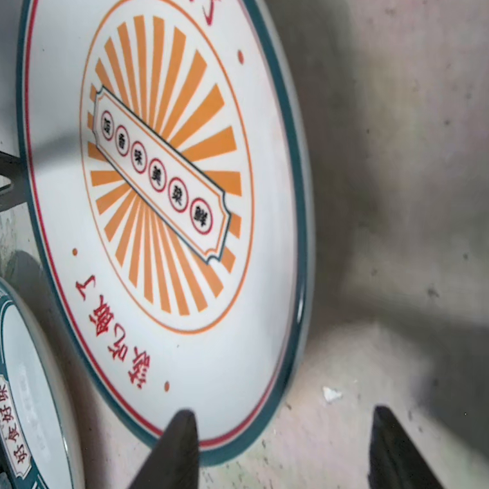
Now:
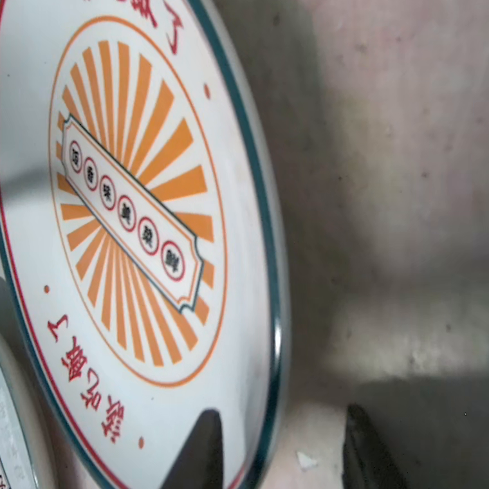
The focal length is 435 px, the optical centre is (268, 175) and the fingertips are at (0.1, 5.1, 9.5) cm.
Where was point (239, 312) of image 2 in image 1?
[265, 259]
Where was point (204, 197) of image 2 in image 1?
[234, 155]
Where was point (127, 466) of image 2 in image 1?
[153, 407]
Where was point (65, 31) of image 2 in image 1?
[101, 8]
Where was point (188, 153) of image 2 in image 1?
[220, 115]
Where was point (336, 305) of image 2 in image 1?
[362, 247]
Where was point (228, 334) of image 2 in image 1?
[253, 279]
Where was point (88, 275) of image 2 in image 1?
[116, 236]
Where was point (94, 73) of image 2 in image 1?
[129, 46]
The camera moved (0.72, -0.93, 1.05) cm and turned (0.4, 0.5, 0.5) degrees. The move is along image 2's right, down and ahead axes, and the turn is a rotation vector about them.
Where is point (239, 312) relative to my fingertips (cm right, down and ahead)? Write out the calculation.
Match in image 1: (265, 259)
Lens distortion: small, but non-square pixels can throw off triangulation
Depth by eye ≈ 10.1 cm
Right of the camera ≈ -0.7 cm
Down from the camera ≈ 3.0 cm
From the fingertips = (right, down, depth) - fingertips = (-0.7, 3.0, 10.1) - (0.1, 5.1, 9.5) = (-0.8, -2.1, 0.6) cm
Would closing now pinch that exact spot? maybe
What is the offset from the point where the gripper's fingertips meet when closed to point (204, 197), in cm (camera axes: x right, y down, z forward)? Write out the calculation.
Match in image 1: (234, 155)
Lens distortion: small, but non-square pixels can throw off triangulation
Depth by eye ≈ 10.9 cm
Right of the camera = (x - centre x) * depth / focal length = (204 - 268) * 10.9 / 435 = -1.6 cm
Down from the camera = (y - centre y) * depth / focal length = (197 - 175) * 10.9 / 435 = 0.6 cm
From the fingertips = (right, down, depth) - fingertips = (-1.6, 0.6, 10.9) - (0.1, 5.1, 9.5) = (-1.7, -4.5, 1.4) cm
Would closing now pinch that exact spot? no
